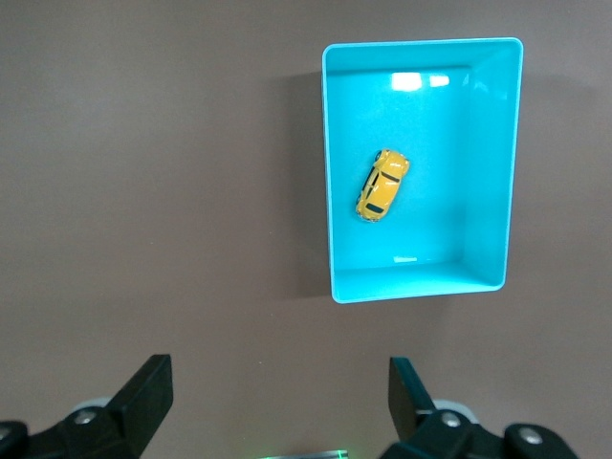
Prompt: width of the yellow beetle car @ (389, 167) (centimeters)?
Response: 4.7

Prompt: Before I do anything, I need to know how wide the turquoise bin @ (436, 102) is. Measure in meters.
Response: 0.250

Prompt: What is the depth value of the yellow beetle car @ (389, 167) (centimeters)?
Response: 53.0

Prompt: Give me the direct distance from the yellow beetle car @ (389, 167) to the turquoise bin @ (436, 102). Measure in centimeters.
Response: 12.2

